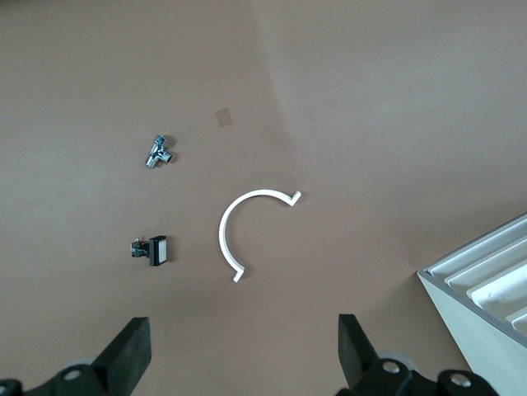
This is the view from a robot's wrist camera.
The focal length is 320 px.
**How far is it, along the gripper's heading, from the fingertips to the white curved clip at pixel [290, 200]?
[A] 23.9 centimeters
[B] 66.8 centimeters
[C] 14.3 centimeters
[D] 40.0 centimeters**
[D] 40.0 centimeters

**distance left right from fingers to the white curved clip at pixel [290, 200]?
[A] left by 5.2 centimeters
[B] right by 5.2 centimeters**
[B] right by 5.2 centimeters

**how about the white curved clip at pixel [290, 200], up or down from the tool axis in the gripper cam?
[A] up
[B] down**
[A] up

